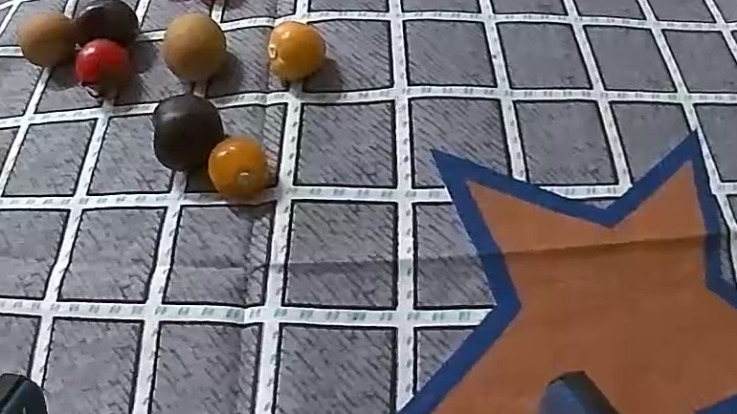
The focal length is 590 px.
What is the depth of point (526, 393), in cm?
14.9
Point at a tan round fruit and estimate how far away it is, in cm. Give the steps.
Pixel: (190, 44)
Edge pixels: (170, 70), (216, 24)
Size in the image = √((216 − 170)² + (70 − 24)²) = 65 px
Actual size ≈ 2.5 cm
Depth = focal length × actual size / size in the image = 590 × 2.5 / 65 = 22.7 cm
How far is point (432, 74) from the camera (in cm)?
21.2
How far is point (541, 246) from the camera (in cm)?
17.1
